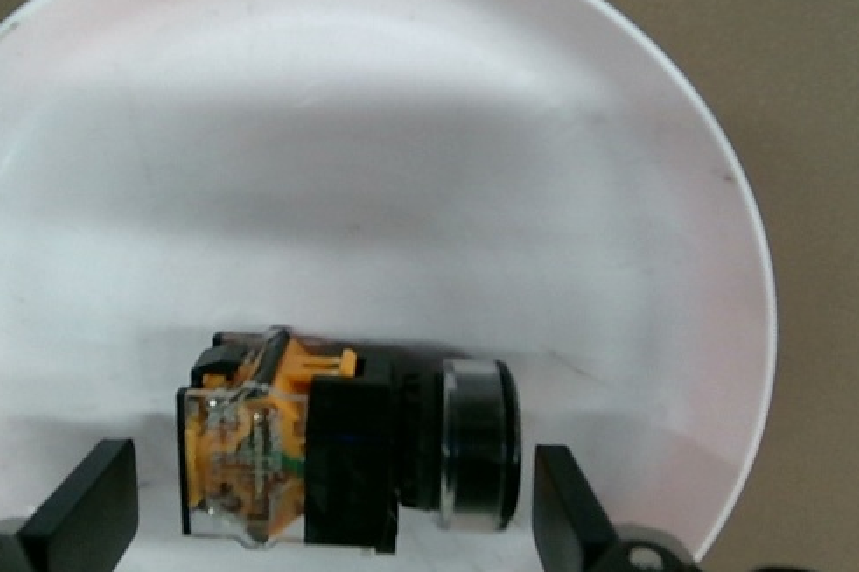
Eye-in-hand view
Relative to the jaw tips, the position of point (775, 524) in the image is lower.
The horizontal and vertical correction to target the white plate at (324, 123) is 2 millimetres left and 81 millimetres up.
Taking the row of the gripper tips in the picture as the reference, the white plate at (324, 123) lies above it.
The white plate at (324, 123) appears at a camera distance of 143 millimetres.
